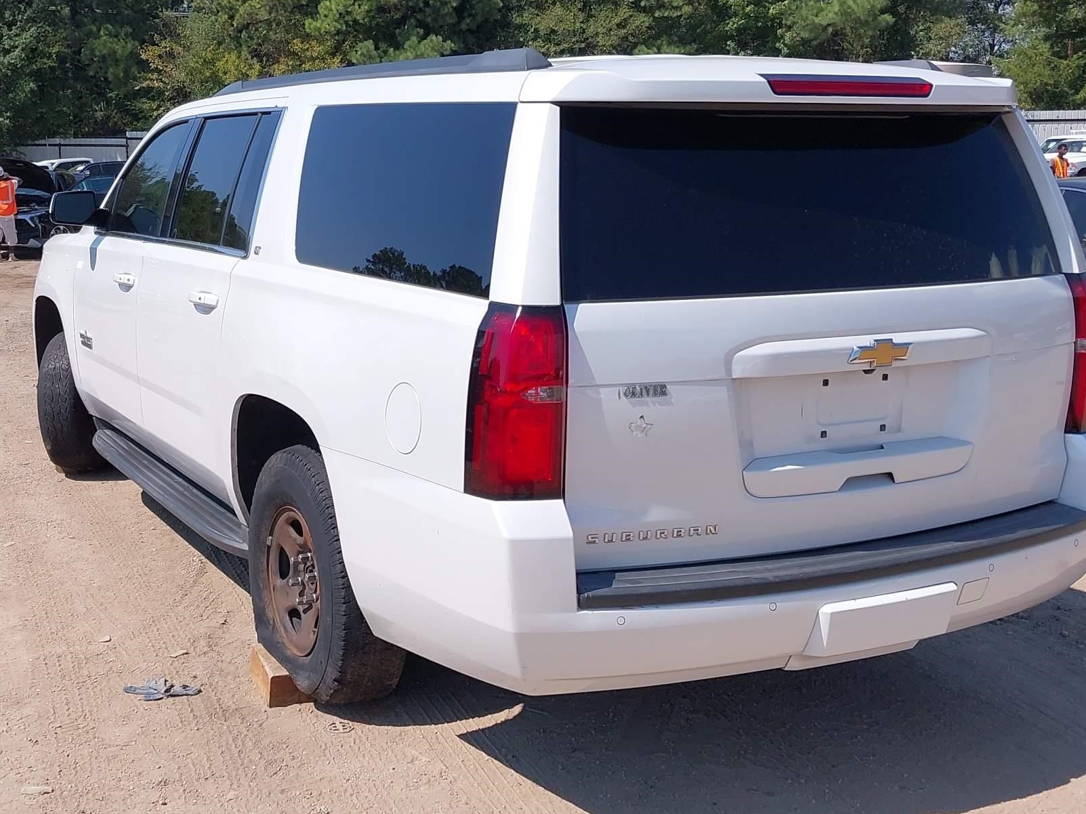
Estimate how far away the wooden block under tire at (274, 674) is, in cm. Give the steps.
Endpoints: (253, 645), (305, 703)
True span ≈ 26.4 cm
Apparent span = √((305 − 253)² + (703 − 645)²) = 78 px
Focal length ≈ 1380 px
Distance from the camera = focal length × true span / apparent span = 1380 × 26.4 / 78 = 467.1 cm
